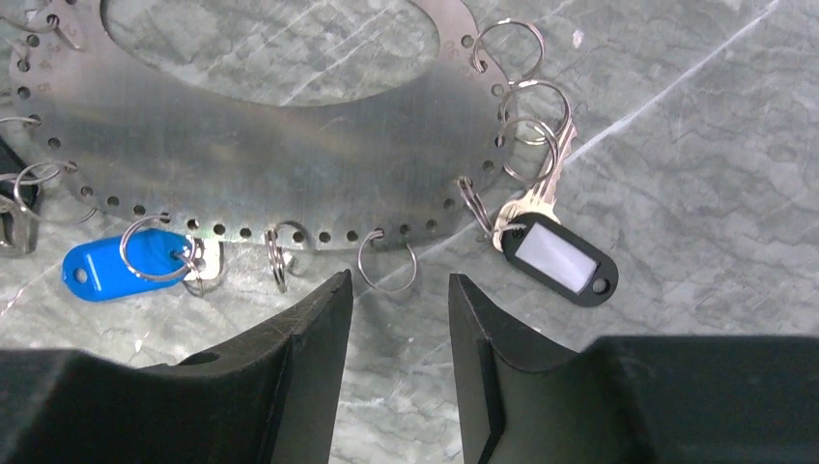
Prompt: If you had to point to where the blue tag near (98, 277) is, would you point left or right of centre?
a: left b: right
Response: a

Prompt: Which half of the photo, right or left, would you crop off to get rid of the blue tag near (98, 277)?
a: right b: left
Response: b

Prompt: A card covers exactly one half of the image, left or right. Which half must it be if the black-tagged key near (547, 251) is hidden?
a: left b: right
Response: b

